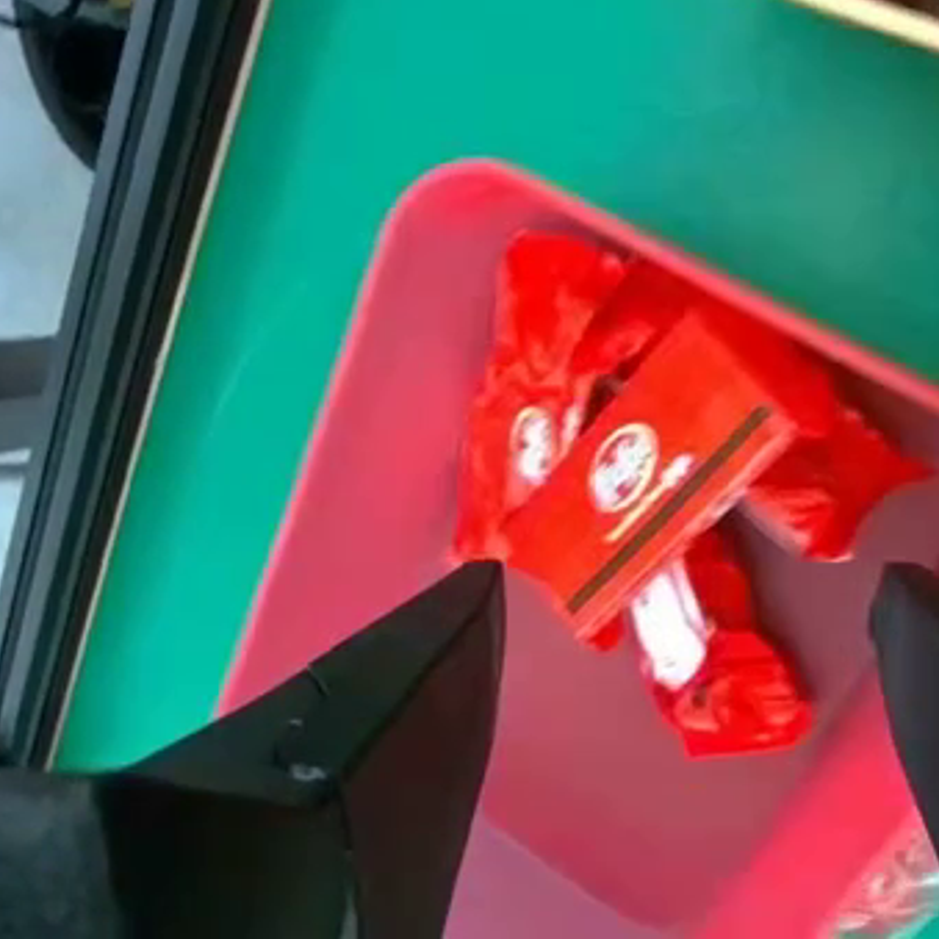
**What's the grasp width for the red KitKat bar near x=693, y=427?**
Approximately 0.031 m.

**Depth reading at the red tray near x=644, y=843?**
0.243 m from the camera.

**In this picture, how far from the camera is the red KitKat bar near x=693, y=427?**
Roughly 0.174 m.

